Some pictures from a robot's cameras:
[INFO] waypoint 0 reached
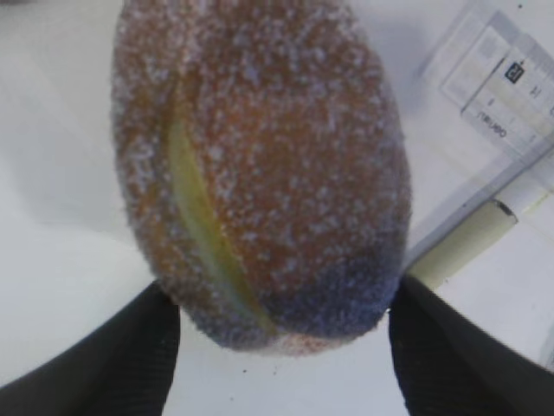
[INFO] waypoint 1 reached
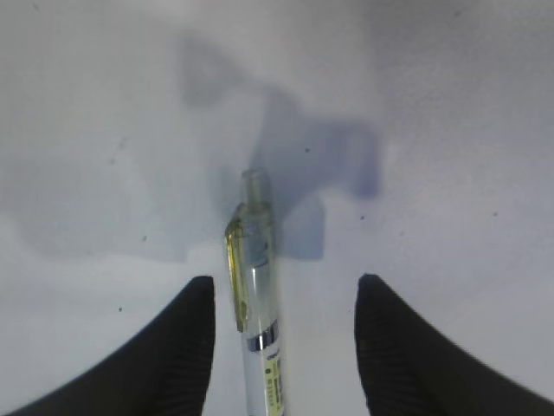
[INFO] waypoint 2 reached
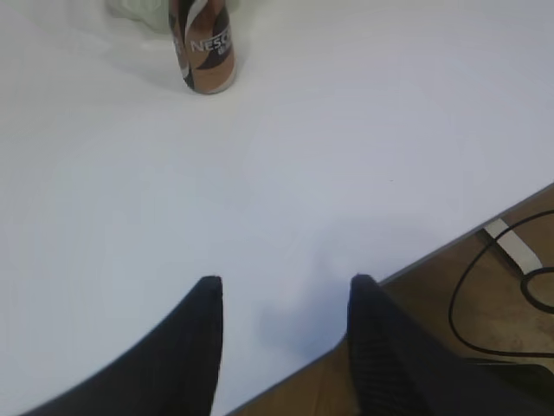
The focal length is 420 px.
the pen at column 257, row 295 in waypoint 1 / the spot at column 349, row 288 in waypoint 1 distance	33 mm
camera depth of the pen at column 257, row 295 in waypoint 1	139 mm
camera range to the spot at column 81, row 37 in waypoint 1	122 mm
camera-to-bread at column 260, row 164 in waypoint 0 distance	81 mm
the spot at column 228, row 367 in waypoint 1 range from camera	160 mm
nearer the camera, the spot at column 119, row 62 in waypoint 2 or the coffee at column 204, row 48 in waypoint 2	the coffee at column 204, row 48 in waypoint 2
